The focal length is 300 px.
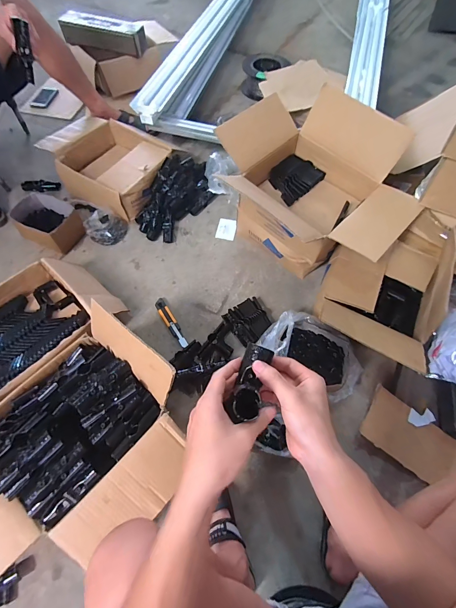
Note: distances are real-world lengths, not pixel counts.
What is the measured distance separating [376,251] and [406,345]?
0.240 metres

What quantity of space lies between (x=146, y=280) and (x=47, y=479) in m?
0.607

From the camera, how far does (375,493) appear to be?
338mm

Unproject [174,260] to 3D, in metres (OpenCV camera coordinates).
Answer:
(-0.184, -0.147, 1.049)

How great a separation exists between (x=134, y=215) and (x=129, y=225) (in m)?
0.040

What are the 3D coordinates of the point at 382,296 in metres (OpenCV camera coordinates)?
(0.440, -0.020, 0.854)

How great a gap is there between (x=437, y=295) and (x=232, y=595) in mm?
761

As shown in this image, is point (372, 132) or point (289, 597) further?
point (372, 132)

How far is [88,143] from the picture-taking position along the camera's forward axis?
1154mm

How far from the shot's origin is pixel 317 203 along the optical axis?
39.68 inches

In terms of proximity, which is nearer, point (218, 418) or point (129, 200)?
point (218, 418)

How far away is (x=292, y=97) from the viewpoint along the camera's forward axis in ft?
4.169

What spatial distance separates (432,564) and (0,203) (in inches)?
58.36

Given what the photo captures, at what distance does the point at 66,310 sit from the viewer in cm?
90.7

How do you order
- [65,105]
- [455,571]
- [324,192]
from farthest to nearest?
[65,105] > [324,192] > [455,571]

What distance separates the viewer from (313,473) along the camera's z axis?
35.0 centimetres

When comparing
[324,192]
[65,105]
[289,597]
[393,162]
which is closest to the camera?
[289,597]

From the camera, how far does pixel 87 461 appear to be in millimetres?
614

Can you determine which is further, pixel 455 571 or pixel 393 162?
pixel 393 162

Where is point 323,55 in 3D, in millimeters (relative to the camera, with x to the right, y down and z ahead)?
(495, -1284, 1610)

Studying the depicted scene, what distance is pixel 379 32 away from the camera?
1.378m

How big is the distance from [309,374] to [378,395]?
0.488 metres

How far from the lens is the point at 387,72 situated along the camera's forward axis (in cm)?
170.5
